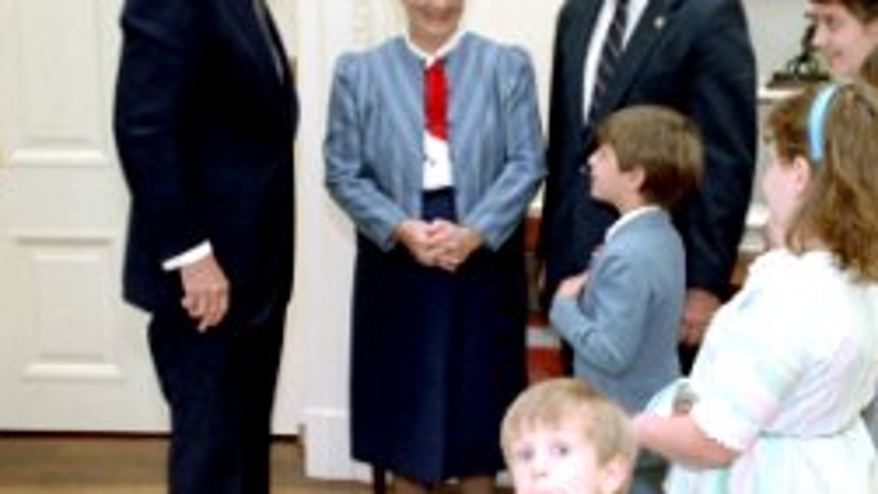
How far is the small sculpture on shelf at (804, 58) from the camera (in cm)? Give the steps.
Opposite edges: (809, 21), (809, 84)
Physical span ≈ 17.2 cm
Span in pixels = 84 - 21 = 63 px
Focal length ≈ 1330 px
Distance from the camera = focal length * physical span / span in pixels = 1330 * 17.2 / 63 = 363.1 cm
